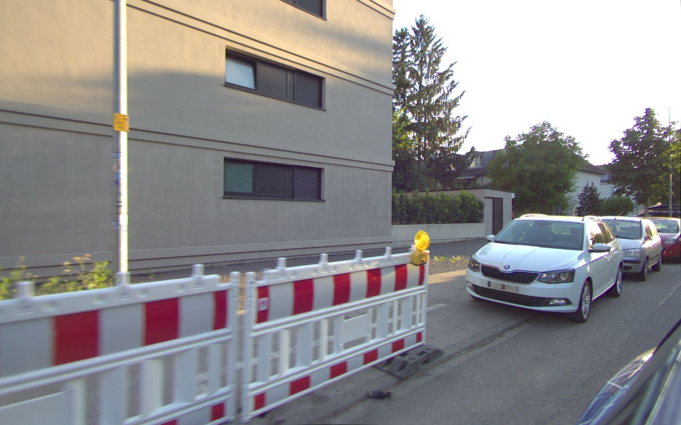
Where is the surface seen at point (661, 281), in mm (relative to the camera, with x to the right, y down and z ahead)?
(7495, 1608, 8114)

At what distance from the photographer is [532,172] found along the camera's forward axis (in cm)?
2885

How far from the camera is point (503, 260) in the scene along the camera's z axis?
5.28m

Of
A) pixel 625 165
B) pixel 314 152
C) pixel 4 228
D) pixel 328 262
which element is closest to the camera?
pixel 4 228

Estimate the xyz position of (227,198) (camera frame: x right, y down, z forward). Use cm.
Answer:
(-290, -25, 940)

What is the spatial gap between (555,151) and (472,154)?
9887mm

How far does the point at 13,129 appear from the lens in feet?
21.9

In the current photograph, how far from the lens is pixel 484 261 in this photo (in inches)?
215

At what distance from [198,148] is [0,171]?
3.72 m

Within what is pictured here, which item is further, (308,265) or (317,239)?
(317,239)

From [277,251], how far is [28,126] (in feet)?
20.2

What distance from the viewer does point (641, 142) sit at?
22706 mm

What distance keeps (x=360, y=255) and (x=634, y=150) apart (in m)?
21.8

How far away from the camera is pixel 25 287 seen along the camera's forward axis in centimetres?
671

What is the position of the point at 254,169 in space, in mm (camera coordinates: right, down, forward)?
(-2339, -1081, 10154)

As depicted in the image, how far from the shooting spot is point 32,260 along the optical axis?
6788 millimetres

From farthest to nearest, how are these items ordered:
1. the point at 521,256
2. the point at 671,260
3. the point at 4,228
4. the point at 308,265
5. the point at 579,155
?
the point at 579,155, the point at 671,260, the point at 308,265, the point at 4,228, the point at 521,256

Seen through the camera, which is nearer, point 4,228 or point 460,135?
point 4,228

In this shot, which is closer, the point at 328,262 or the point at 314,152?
the point at 328,262

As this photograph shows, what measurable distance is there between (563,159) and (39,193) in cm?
3289

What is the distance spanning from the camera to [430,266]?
9.64 meters

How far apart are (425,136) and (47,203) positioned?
120 feet

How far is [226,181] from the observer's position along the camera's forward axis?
9.66 meters
